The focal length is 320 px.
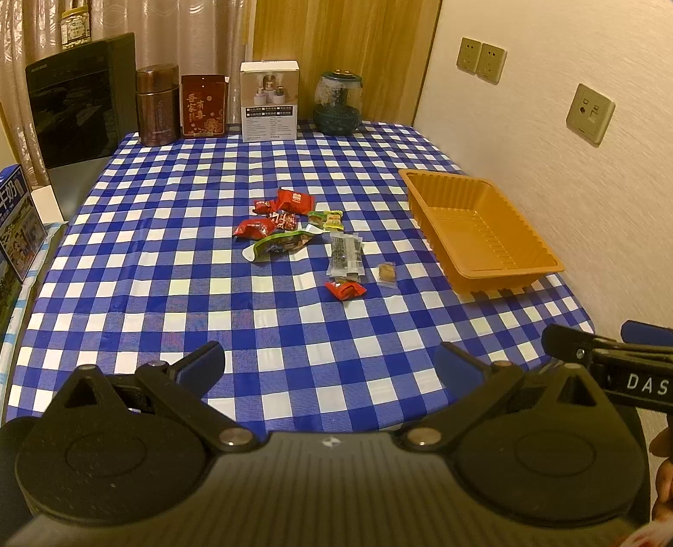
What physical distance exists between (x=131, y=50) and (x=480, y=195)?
1150 mm

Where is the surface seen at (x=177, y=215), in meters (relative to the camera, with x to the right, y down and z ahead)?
(-0.259, -0.093, 0.476)

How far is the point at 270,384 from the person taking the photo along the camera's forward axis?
12.16 inches

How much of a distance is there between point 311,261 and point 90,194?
0.463 m

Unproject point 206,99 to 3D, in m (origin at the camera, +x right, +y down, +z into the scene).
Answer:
(-0.298, -0.399, 0.623)

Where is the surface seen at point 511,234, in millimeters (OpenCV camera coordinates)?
(315, -67, 515)

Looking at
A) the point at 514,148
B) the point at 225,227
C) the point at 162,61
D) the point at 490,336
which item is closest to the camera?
the point at 490,336

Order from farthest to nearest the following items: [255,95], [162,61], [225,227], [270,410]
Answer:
[162,61]
[255,95]
[225,227]
[270,410]

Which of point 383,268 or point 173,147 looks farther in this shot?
point 173,147

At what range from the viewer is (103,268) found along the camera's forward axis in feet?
1.216

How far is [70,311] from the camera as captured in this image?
0.309m

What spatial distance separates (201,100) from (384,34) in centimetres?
51.3

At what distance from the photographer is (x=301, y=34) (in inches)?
25.49

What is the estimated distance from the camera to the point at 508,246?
20.50 inches

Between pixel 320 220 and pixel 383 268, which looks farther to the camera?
pixel 320 220

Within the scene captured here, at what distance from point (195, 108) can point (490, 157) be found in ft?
2.273

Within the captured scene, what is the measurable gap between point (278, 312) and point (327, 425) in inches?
5.79

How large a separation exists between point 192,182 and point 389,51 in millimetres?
636

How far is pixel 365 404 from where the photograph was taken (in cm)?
30.7

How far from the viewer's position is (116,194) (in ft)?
1.616

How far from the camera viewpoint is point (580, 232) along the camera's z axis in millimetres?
445

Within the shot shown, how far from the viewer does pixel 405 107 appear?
87.5 centimetres

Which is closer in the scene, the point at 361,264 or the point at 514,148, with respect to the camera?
the point at 361,264
